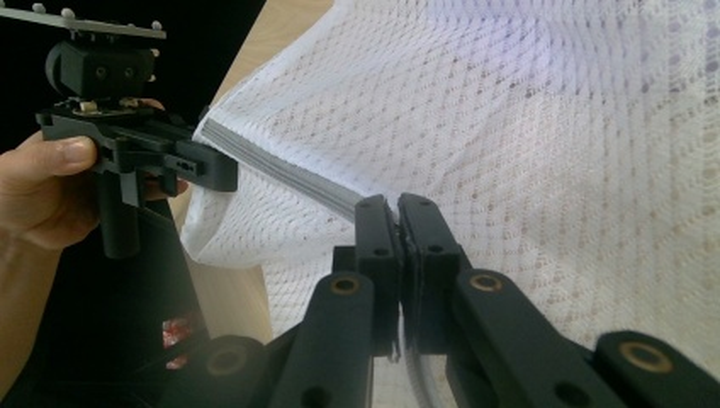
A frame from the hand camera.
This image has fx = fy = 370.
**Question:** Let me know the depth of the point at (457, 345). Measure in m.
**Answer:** ~0.071 m

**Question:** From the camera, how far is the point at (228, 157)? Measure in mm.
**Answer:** ~168 mm

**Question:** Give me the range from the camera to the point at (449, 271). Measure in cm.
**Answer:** ~7.2 cm

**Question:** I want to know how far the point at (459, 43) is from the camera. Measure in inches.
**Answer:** ~6.6 in

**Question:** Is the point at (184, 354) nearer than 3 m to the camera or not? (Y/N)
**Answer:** Y

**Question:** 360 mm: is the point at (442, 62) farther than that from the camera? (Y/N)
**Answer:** N

